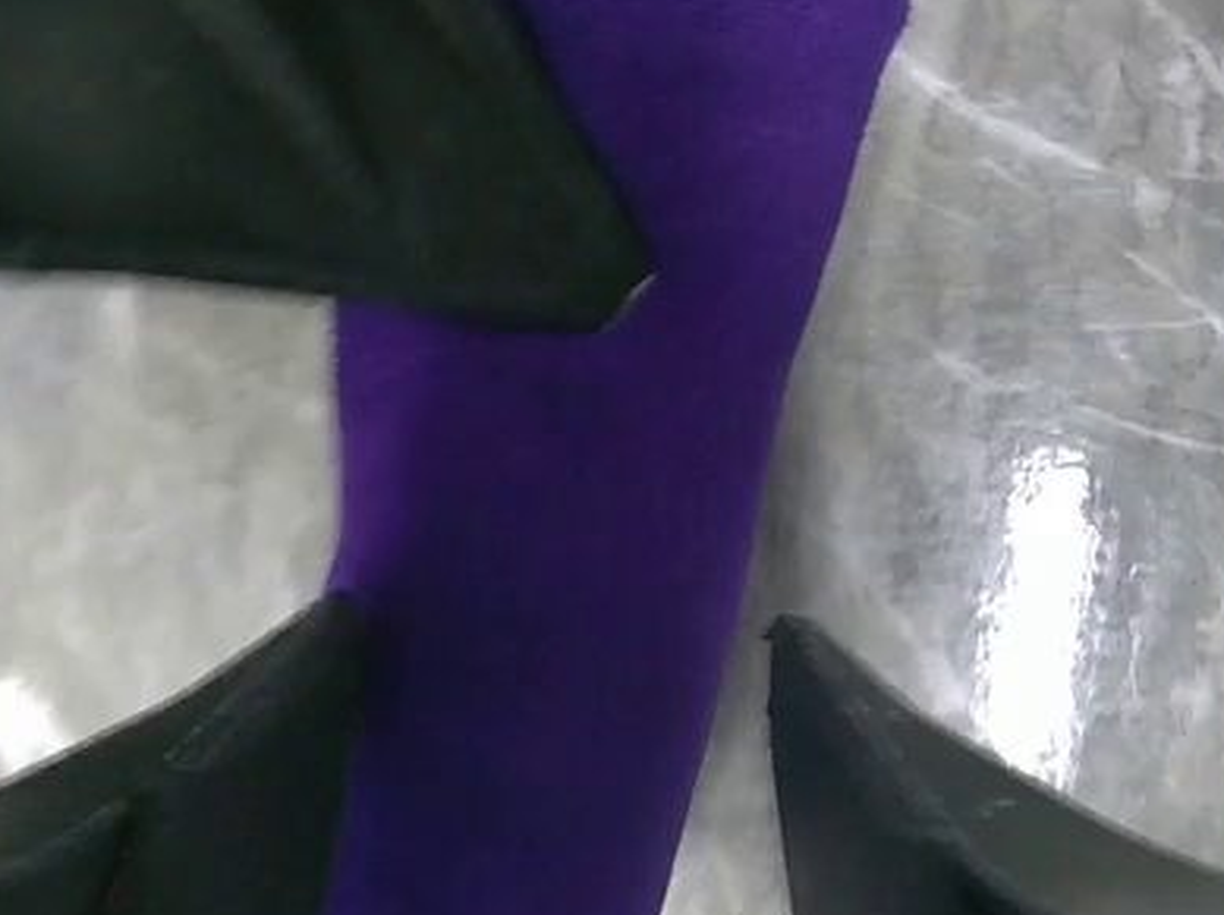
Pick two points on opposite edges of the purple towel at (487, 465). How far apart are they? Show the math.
Actual size ~ 5.5 cm
Endpoints: (341, 426), (752, 536)
Size in the image = sqrt((752 - 341)**2 + (536 - 426)**2) = 425 px
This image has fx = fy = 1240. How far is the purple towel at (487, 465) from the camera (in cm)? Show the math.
Depth = focal length * actual size / size in the image = 1240 * 5.5 / 425 = 16.0 cm
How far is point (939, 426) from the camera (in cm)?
19.8
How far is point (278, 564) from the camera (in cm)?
21.6
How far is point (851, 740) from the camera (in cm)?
10.2
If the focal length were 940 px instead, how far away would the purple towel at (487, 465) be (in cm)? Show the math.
Depth = focal length * actual size / size in the image = 940 * 5.5 / 425 = 12.2 cm
